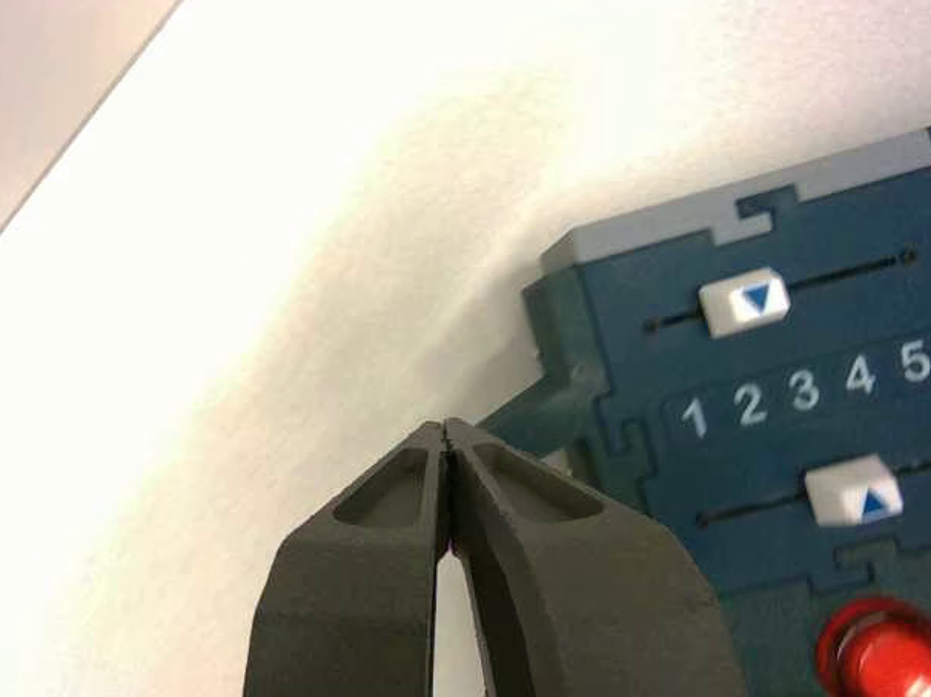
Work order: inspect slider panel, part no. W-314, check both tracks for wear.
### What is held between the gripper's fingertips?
Nothing that can be seen

### The white sliders near (747, 303) less wide than 0.04 meters? Write 1 for yes and 0 for no.
1

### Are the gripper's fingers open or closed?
The gripper's fingertips are closed together.

### How far off is the white sliders near (747, 303) from whoever took this picture? Give it in m. A rough figure will do. Digits only.
0.19

### Let me know the depth of the thing near (540, 406). Give it in m. A rough figure will do. Digits only.
0.20

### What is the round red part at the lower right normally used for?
Pressing, as a push button

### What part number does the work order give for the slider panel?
The work order gives part number W-314.

